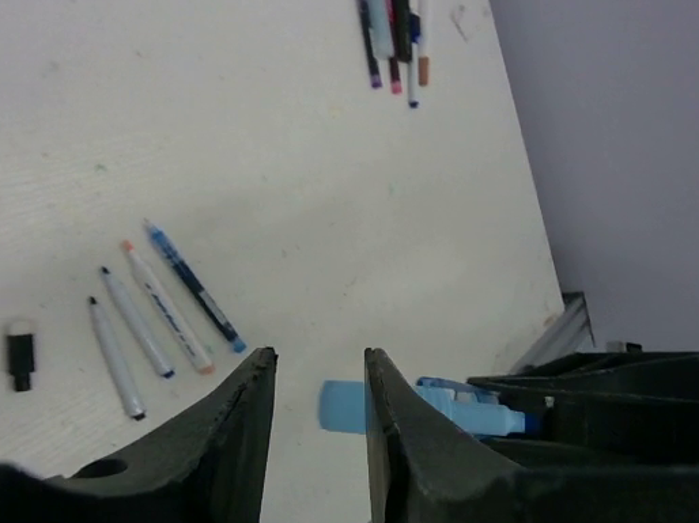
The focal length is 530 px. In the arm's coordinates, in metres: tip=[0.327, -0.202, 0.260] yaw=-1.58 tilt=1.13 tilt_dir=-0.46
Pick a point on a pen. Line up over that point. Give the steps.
Pen: at (118, 370)
Spot straight below the gripper: (68, 334)
Gap right in the image ≈ 0.030 m
Gap up in the image ≈ -0.024 m
Image right, in the arm's axes = (cos(yaw), sin(yaw)) = (cos(-1.58), sin(-1.58)) = (-0.009, -1.000)
Image up, in the arm's axes = (-sin(yaw), cos(yaw)) = (1.000, -0.009)
Move = gap right × image right + gap up × image up = 0.030 × (-0.009, -1.000) + (-0.024) × (1.000, -0.009) = (-0.024, -0.030) m
Target = tip + move = (0.327, -0.202) + (-0.024, -0.030) = (0.303, -0.232) m
Distance to move = √((-0.024)² + (-0.030)²) = 0.038 m
Lined up to begin with (within 0.02 m)? 0.038 ≥ 0.02, so no
